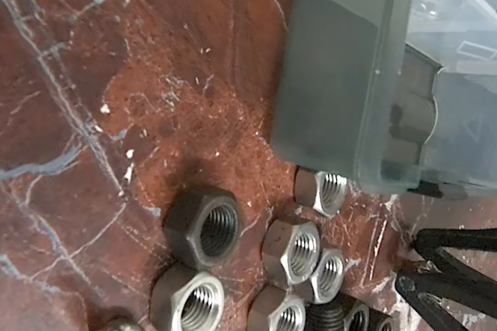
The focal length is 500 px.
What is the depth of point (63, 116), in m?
0.136
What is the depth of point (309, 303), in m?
0.235
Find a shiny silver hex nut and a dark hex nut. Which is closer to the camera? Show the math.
Shiny silver hex nut: pixel (294, 240), depth ~ 20.3 cm
Dark hex nut: pixel (205, 213), depth ~ 16.1 cm
Depths: 16.1 < 20.3
Answer: dark hex nut
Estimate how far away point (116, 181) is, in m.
0.151
